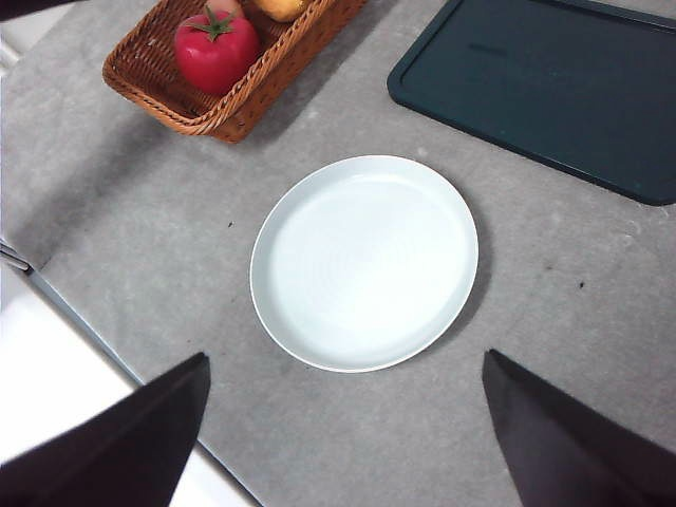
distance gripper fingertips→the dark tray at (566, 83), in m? approx. 0.371m
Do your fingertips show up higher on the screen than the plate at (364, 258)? no
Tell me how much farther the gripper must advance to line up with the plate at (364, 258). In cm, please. approx. 25.6cm
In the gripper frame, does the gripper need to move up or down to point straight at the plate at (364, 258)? down
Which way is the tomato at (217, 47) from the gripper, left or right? left
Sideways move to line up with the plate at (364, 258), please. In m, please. right 0.015m
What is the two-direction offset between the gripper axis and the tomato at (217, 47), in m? left 0.123m / up 0.089m
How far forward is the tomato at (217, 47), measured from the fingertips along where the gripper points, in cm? approx. 39.2cm
